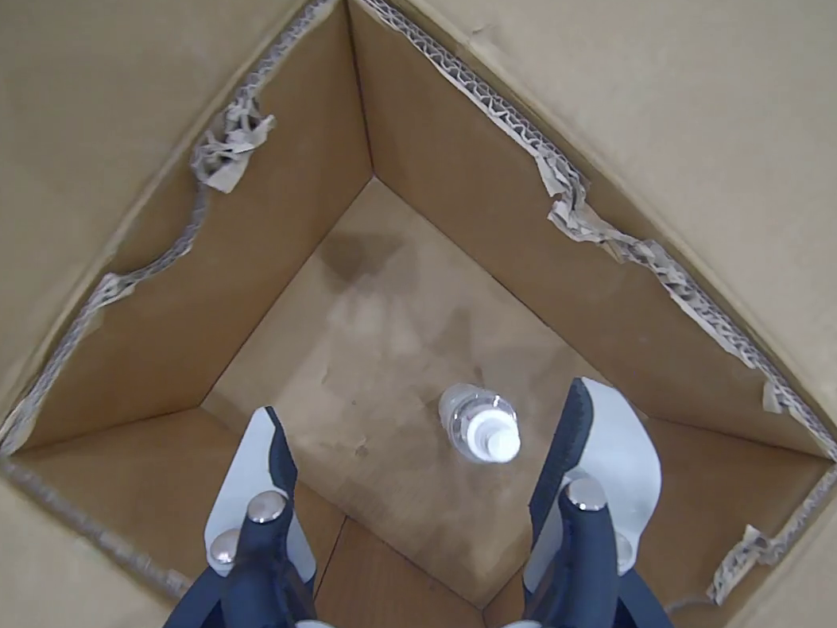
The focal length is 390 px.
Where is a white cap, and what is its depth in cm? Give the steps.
Pixel: (491, 435)
Edge pixels: (492, 408), (492, 462)
Span in the image = 462 - 408 = 54 px
True span: about 2.6 cm
Distance from the camera = focal length * true span / span in the image = 390 * 2.6 / 54 = 18.8 cm
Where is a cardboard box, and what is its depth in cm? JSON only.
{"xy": [753, 269], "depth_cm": 15.0}
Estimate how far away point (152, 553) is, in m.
0.164
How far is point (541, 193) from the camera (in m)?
0.165
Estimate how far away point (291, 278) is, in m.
0.283
